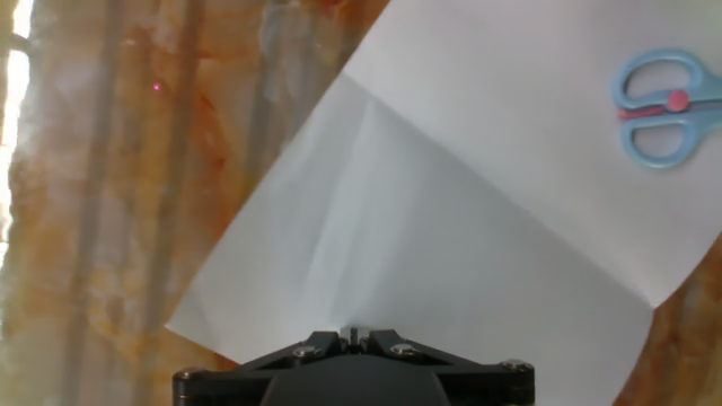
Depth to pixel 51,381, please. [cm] 27.6 cm
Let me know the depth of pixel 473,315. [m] 0.271 m
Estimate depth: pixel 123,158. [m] 0.263 m
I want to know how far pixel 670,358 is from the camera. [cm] 27.5 cm
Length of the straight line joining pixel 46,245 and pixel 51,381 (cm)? 7.5 cm
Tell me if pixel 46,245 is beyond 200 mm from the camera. Yes
